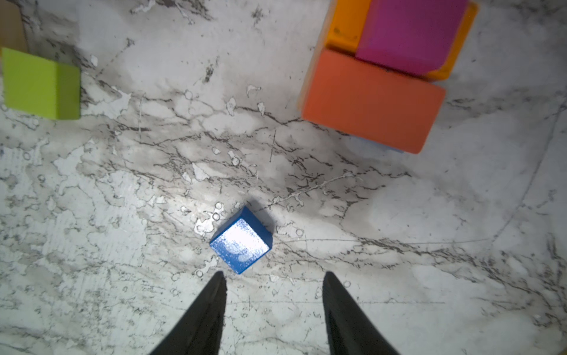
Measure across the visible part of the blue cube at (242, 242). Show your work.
Actual span ≈ 3.1 cm
Edge pixels: (225, 223), (258, 259)
Apparent span = √((258 - 225)² + (259 - 223)²) = 49 px
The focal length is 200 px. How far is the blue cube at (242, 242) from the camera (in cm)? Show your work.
Depth = focal length · actual span / apparent span = 200 · 3.1 / 49 = 12.7 cm
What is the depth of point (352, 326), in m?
0.062
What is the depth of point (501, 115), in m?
0.118
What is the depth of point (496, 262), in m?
0.140
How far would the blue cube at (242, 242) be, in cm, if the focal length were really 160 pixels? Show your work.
Depth = focal length · actual span / apparent span = 160 · 3.1 / 49 = 10.1 cm
